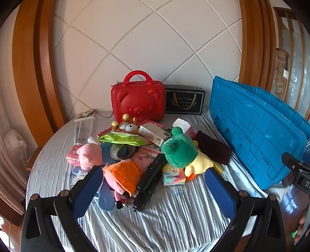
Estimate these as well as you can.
1. Between the striped tablecloth seen at 173,220 and the spot at 244,173, which is further from where the shot was taken?
The spot at 244,173
2. which of the green frog plush seen at 178,148 and the spot at 177,52 does the camera see from farther away
The spot at 177,52
3. Looking at this photo, is the spot at 90,74 or the spot at 162,168 farther from where the picture was taken?
The spot at 90,74
4. Let me know the depth of the spot at 85,223. (Unit: inches)
Roughly 9.5 inches
